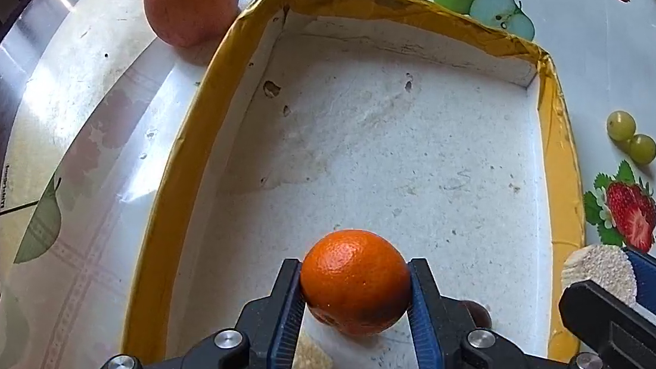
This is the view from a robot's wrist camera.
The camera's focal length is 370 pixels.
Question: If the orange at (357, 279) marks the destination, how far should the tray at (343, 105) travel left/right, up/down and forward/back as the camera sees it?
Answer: 7 millimetres to the right, 71 millimetres down, 115 millimetres back

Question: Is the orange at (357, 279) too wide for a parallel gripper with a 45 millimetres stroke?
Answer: Nope

